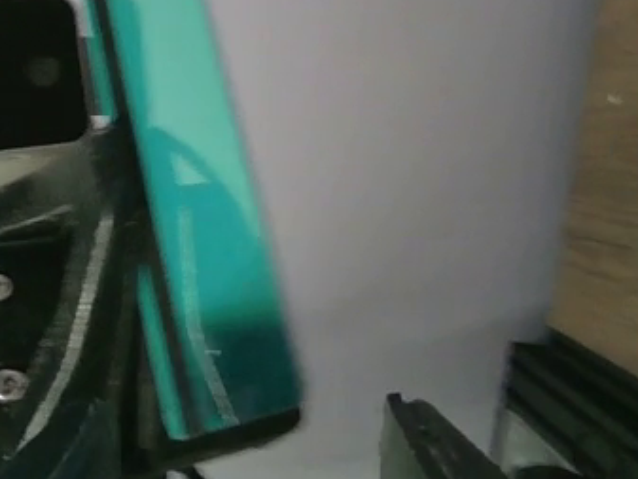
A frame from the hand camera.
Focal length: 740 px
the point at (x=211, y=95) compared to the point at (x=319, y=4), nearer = The point at (x=211, y=95).
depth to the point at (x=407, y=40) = 28.0 inches.
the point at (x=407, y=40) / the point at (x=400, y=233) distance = 7.4 inches.
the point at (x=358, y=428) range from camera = 30.4 inches.
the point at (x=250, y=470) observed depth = 29.9 inches.
